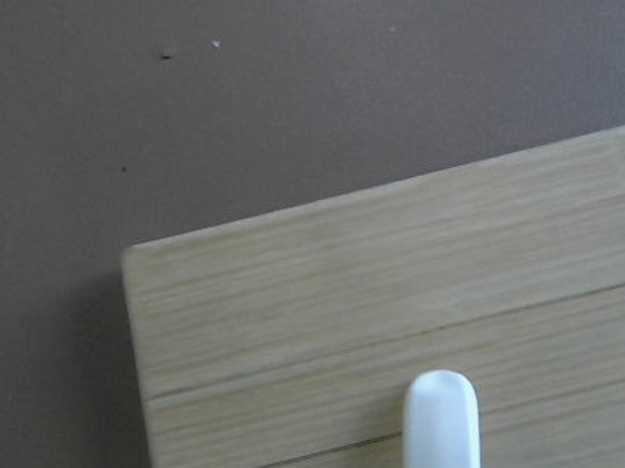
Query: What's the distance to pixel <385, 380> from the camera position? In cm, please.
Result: roughly 17.3 cm
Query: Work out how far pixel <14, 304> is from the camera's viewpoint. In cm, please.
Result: roughly 20.4 cm
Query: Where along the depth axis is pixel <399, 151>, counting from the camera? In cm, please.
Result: roughly 20.5 cm
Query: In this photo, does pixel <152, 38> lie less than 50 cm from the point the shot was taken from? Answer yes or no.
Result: yes
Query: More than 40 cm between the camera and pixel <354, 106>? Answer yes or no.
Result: no
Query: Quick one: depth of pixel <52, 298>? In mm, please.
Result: roughly 203 mm
